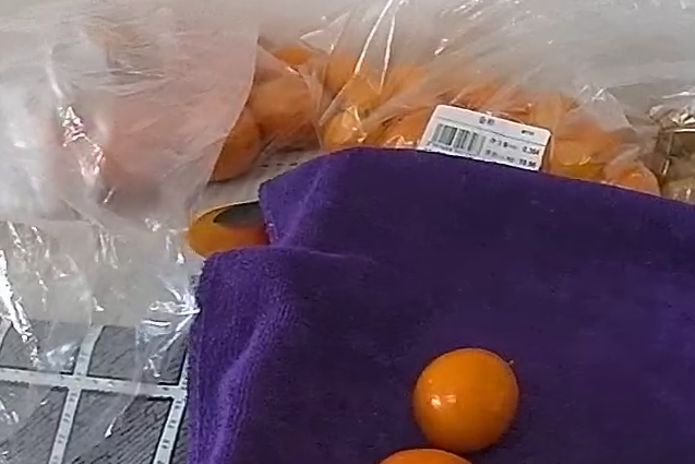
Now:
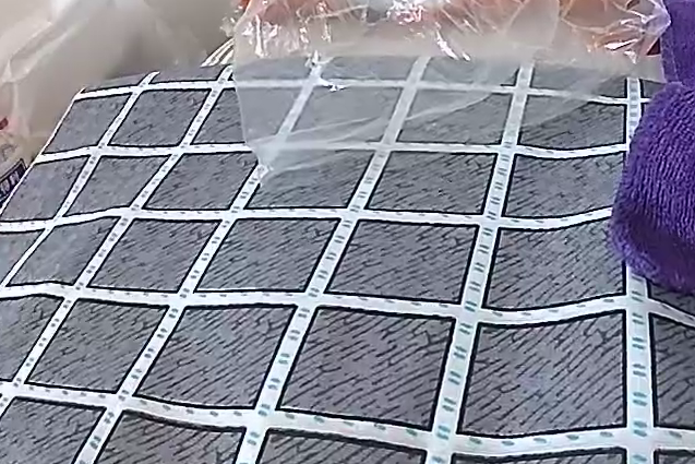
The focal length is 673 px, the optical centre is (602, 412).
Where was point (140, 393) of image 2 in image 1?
out of view
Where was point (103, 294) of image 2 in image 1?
out of view
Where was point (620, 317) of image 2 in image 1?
out of view
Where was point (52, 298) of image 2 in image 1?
out of view
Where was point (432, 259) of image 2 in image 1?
out of view
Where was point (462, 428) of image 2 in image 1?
out of view
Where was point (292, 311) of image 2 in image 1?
out of view
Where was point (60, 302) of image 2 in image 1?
out of view
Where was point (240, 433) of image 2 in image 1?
out of view
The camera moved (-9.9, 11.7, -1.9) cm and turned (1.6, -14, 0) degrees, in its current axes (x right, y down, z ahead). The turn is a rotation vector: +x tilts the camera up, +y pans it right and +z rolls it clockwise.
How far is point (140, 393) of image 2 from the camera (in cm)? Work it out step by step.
In image 1: out of view, so can't triangulate
Depth ≈ 13.7 cm
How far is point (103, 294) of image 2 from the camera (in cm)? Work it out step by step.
In image 1: out of view, so can't triangulate
Depth ≈ 15.7 cm
